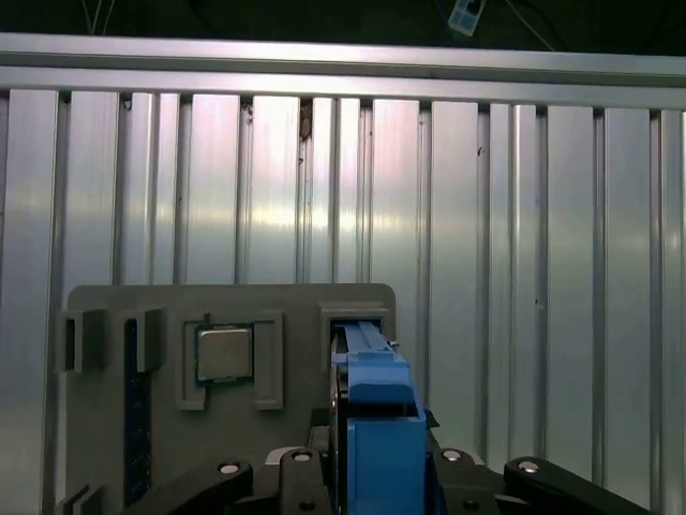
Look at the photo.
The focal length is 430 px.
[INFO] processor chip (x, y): [225, 354]
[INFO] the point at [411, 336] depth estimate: 11 inches
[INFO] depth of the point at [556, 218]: 11 inches
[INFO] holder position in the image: [289, 306]
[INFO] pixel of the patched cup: not in this picture
